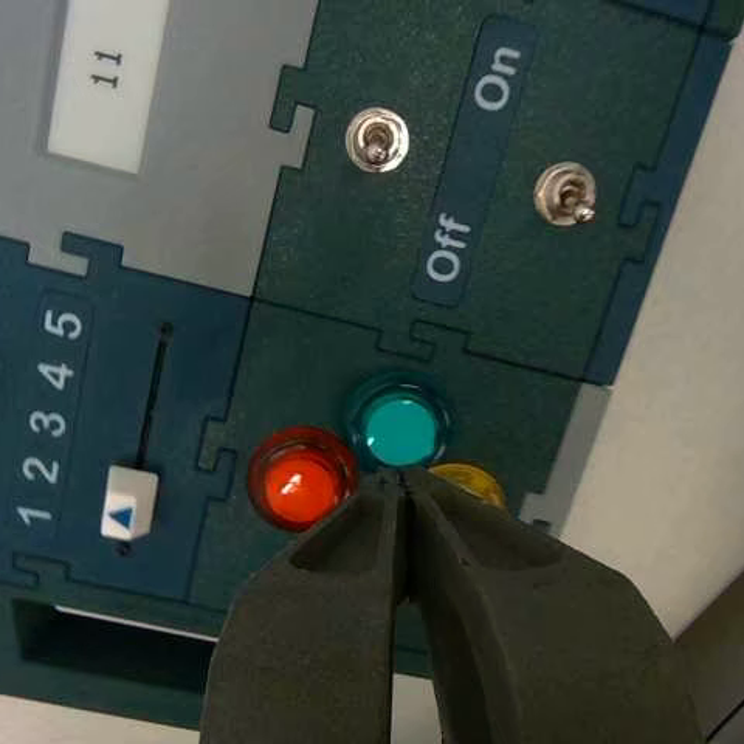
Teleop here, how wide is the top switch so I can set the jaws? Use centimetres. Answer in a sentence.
Side to side, the width of the top switch is about 1.7 centimetres.
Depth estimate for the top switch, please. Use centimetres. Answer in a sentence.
Seen from the camera, the top switch lies at a depth of 18.3 centimetres.
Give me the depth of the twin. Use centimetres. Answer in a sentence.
The z-distance from the camera to the twin is 18.7 centimetres.
